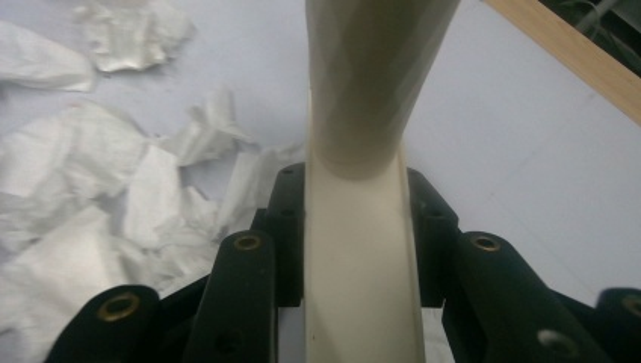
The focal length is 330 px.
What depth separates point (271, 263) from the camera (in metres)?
0.067

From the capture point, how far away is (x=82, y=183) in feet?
0.517

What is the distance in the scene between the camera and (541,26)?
31.0 cm

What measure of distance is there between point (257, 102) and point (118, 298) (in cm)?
15.2

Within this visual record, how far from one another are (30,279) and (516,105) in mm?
296

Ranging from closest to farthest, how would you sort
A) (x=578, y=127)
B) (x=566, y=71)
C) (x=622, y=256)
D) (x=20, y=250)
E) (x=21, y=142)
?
(x=20, y=250) < (x=21, y=142) < (x=622, y=256) < (x=578, y=127) < (x=566, y=71)

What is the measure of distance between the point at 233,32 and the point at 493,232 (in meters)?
0.204

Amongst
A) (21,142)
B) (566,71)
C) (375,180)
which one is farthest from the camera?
(566,71)

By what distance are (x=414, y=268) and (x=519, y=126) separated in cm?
19.5

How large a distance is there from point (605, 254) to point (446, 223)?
0.584ft

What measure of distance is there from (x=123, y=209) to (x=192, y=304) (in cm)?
11.0

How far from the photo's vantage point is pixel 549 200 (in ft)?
0.661

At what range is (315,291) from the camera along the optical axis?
0.257 ft

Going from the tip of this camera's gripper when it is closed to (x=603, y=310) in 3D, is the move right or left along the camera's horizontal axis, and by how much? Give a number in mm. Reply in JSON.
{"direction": "right", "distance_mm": 43}

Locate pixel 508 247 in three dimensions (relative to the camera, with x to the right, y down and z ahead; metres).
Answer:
(0.041, 0.014, 0.071)

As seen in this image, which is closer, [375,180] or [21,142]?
[375,180]

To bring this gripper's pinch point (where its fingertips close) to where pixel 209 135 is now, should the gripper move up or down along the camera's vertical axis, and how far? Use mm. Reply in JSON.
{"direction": "up", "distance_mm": 34}

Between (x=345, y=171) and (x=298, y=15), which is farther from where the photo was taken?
(x=298, y=15)

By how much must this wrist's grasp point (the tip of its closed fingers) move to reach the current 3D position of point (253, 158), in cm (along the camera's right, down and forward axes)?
(-4.5, -2.1, 6.7)

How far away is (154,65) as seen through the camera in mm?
194

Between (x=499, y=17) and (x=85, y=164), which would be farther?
(x=499, y=17)

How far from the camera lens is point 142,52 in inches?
7.76

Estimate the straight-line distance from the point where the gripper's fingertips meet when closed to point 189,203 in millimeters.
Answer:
88

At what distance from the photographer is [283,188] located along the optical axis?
95mm

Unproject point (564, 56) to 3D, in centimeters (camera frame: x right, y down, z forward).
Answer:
(22.1, -11.3, 29.3)

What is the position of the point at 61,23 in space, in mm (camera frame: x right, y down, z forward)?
(-156, -96, 197)

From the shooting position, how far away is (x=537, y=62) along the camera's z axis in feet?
0.851
